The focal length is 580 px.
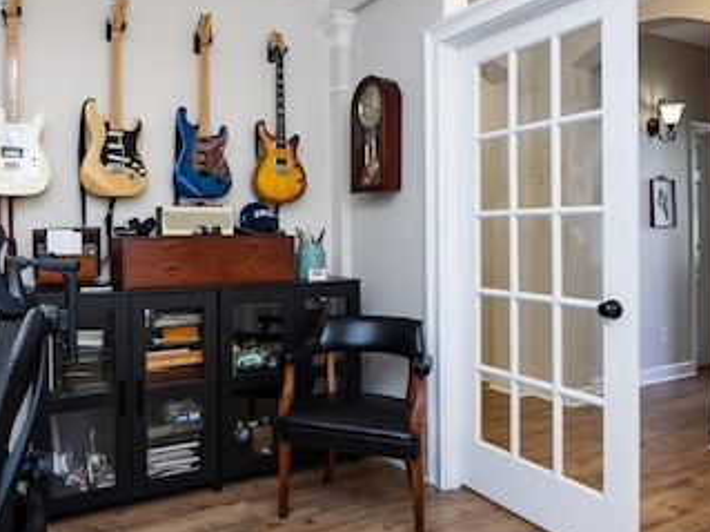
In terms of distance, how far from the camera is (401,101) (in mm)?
2745

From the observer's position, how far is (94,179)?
2.40 m

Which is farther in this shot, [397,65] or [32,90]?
[397,65]

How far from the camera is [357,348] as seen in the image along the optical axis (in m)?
2.56

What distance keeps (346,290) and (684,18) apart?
252cm

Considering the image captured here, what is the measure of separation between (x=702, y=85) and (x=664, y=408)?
8.35 feet

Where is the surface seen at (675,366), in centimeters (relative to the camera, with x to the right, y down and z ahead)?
(235, 73, 478)

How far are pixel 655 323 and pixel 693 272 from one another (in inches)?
24.2

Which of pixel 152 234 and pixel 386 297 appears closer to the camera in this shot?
pixel 152 234

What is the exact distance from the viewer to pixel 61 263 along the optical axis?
121 cm

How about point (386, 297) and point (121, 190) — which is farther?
point (386, 297)

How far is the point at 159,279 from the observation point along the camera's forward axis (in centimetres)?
236

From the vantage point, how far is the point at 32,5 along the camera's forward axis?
2309 mm

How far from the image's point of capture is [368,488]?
8.64ft

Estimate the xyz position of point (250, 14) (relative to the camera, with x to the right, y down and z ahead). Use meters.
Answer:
(-0.56, -1.32, 2.89)

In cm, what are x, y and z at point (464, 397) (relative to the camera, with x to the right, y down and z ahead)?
(45, 56, 264)

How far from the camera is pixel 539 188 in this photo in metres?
2.32

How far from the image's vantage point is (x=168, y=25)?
8.70 feet

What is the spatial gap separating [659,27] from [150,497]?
3.99 m

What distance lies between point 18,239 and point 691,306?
188 inches

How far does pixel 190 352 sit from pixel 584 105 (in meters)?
1.83
